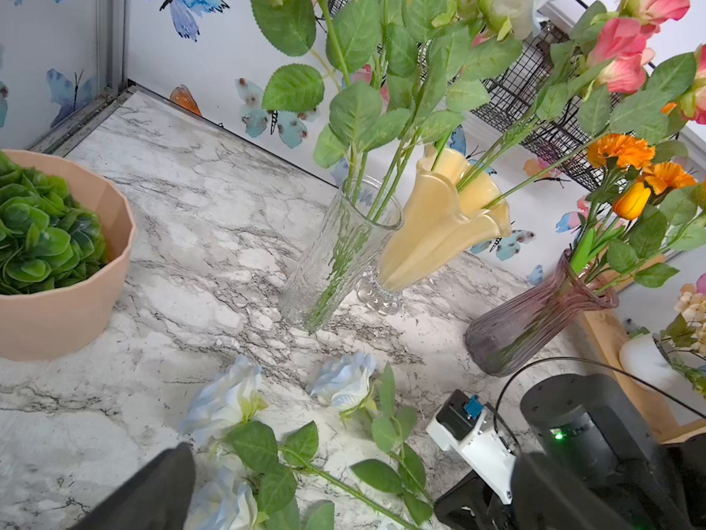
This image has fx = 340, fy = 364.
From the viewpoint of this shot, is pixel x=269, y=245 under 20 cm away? Nope.
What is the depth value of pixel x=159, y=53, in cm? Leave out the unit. 57.5
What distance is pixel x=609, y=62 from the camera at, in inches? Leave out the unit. 14.7
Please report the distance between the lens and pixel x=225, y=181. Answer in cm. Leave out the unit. 55.9
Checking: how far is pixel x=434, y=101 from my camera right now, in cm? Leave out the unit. 29.0
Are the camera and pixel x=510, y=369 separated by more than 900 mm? Nope.
